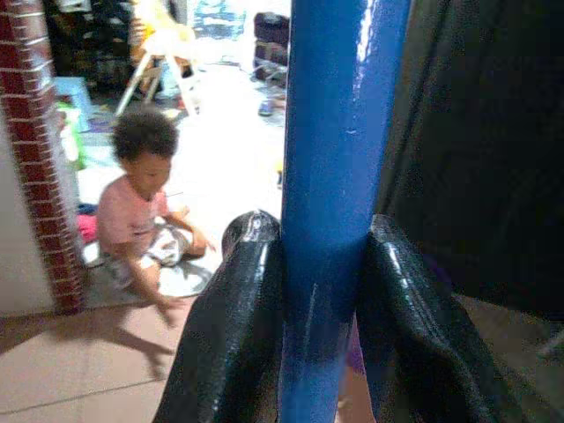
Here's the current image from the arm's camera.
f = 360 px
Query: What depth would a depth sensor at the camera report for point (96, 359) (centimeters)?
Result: 85.3
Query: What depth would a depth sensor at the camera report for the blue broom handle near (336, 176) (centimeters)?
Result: 7.0
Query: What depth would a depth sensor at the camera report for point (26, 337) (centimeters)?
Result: 88.0
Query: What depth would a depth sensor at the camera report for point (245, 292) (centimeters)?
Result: 6.4
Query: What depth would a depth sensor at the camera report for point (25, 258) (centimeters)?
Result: 86.4
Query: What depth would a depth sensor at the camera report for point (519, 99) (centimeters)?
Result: 92.1
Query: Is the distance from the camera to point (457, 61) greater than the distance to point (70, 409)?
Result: yep
